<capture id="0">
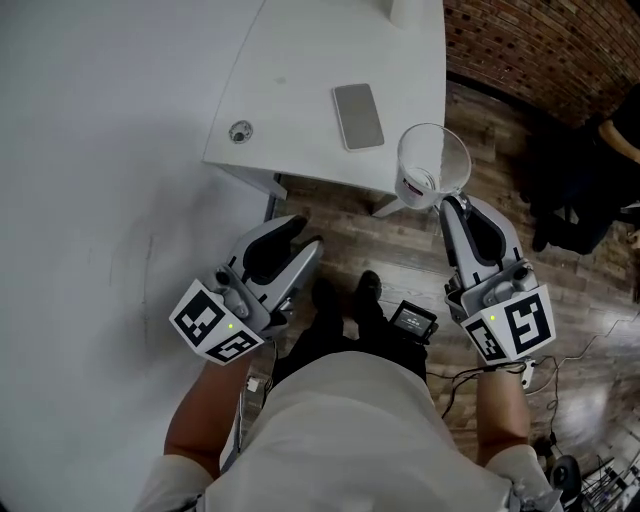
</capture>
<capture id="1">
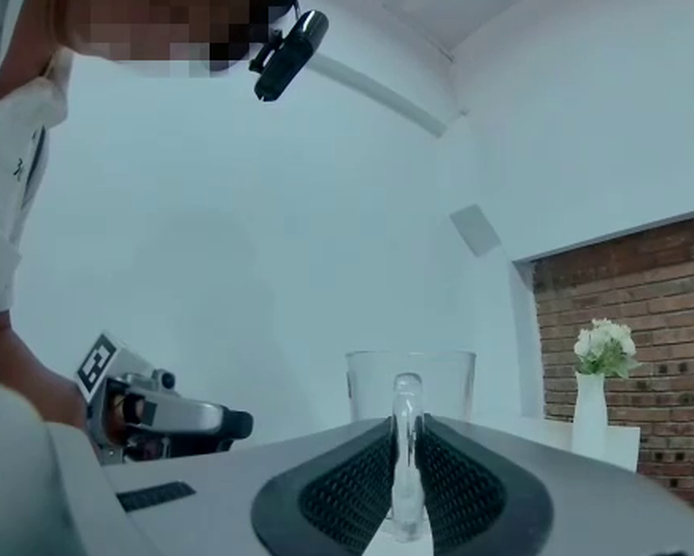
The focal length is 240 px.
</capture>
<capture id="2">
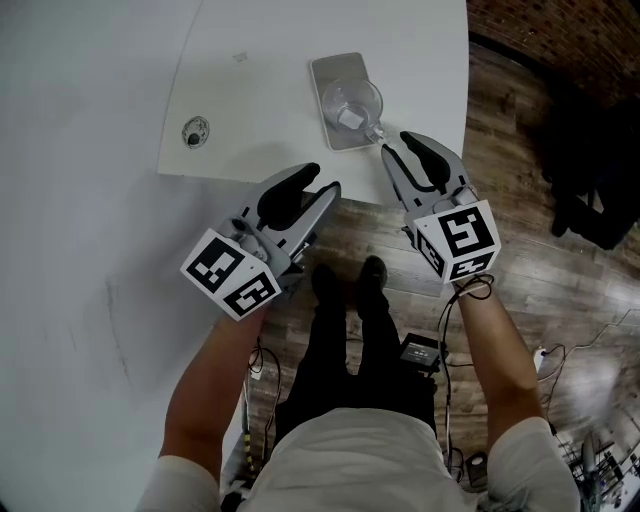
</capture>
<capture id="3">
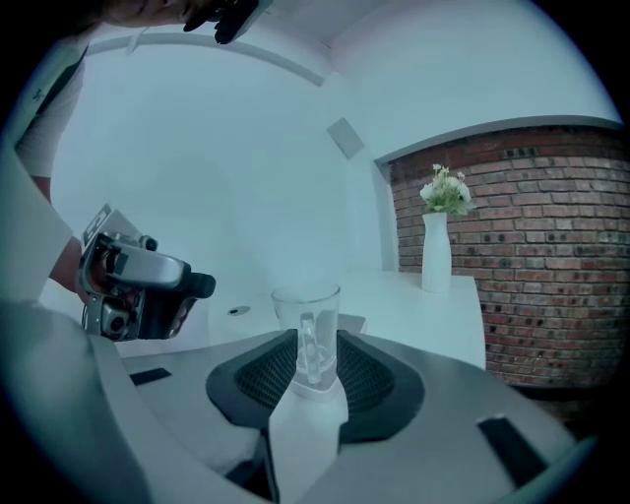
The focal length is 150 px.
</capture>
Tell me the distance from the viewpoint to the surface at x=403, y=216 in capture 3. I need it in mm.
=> 812
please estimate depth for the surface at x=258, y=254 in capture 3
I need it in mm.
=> 532
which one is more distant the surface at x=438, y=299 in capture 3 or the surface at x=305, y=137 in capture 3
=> surface at x=305, y=137 in capture 3
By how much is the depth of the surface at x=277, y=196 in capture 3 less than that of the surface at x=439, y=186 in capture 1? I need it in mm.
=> 390
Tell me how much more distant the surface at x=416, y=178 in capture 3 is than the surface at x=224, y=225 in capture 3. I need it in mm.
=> 248
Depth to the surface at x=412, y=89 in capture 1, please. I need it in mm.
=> 958
